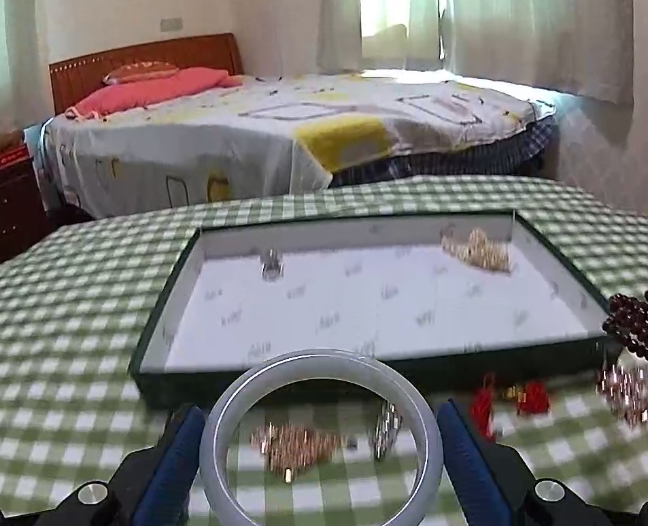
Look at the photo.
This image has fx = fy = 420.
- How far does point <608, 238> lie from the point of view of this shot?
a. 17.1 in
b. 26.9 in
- a. 17.1 in
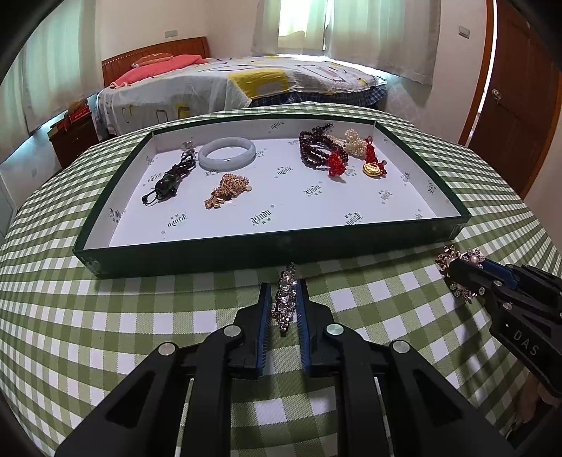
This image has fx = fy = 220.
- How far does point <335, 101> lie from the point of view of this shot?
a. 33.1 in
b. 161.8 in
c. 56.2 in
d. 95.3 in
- a. 33.1 in
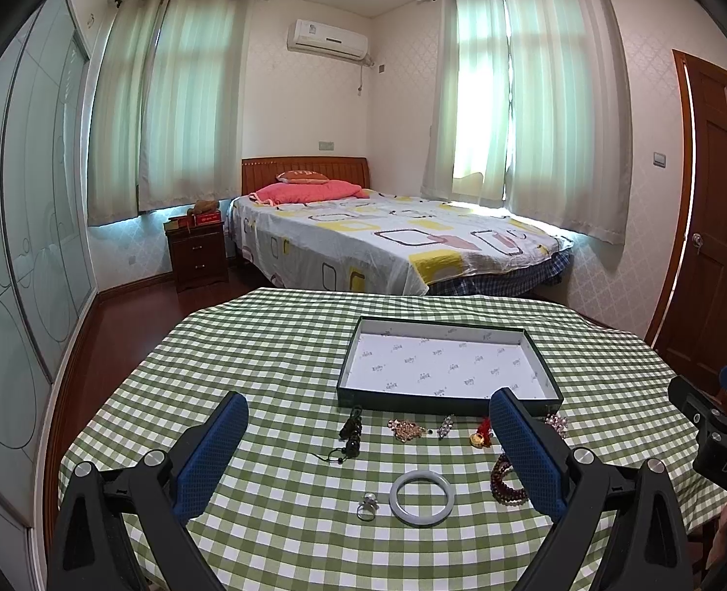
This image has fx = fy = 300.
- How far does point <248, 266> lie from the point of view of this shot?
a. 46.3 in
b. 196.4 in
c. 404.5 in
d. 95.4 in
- d. 95.4 in
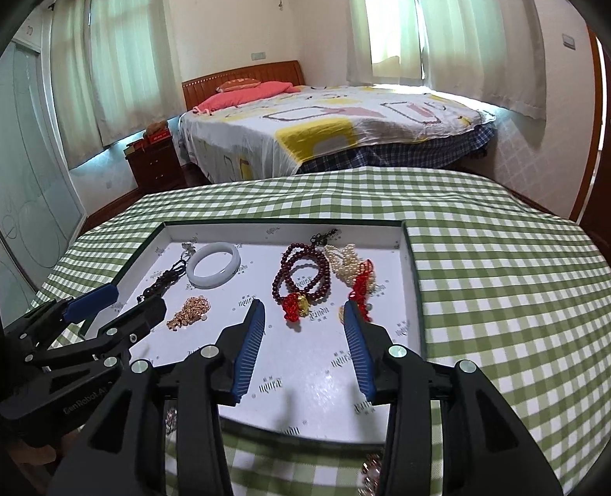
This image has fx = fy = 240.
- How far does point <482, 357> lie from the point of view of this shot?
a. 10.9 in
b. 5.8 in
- b. 5.8 in
